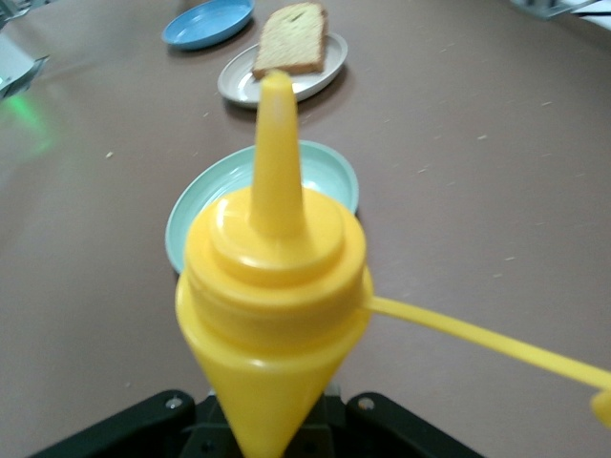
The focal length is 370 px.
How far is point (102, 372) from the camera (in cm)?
31.9
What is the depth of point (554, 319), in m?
0.260
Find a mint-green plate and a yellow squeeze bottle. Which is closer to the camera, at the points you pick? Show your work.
Mint-green plate: pixel (327, 174), depth ≈ 39.8 cm
Yellow squeeze bottle: pixel (274, 290), depth ≈ 6.7 cm
Comparison: 6.7 < 39.8
Closer: yellow squeeze bottle
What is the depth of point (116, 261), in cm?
40.3
